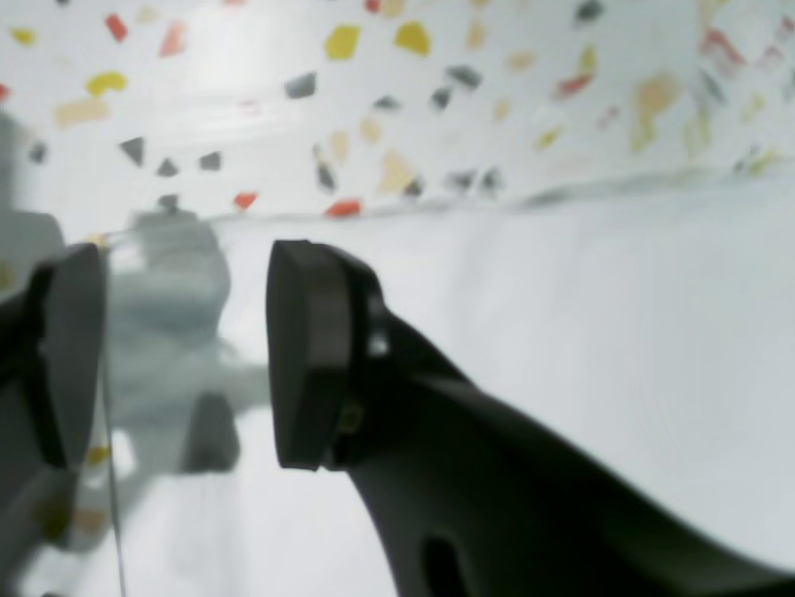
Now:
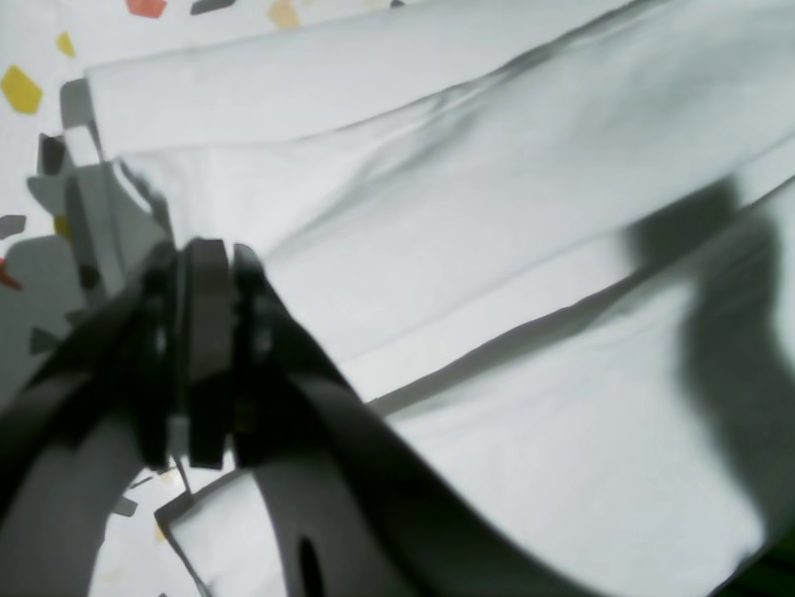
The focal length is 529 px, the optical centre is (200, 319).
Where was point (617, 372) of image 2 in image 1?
out of view
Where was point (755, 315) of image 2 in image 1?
out of view
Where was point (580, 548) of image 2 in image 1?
out of view
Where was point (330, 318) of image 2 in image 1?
out of view
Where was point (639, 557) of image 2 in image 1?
out of view
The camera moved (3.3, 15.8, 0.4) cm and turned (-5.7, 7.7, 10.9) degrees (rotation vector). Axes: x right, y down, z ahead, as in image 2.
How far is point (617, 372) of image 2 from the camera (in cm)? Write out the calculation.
Same point in image 1: out of view, so can't triangulate
Estimated depth ≈ 19.5 cm
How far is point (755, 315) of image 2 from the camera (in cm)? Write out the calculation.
Same point in image 1: out of view, so can't triangulate
Estimated depth ≈ 20.2 cm
